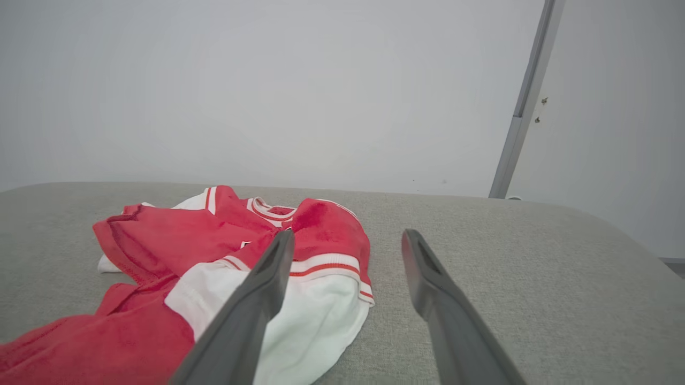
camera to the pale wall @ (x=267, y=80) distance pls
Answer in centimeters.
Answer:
49.1 centimeters or so.
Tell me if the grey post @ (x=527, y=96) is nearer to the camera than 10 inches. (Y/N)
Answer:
N
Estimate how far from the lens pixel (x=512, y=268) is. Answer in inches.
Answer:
10.2 inches from the camera.
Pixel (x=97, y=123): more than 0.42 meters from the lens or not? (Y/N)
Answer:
Y
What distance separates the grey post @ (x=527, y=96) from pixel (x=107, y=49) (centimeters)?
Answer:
I'd say 81.9 centimeters.
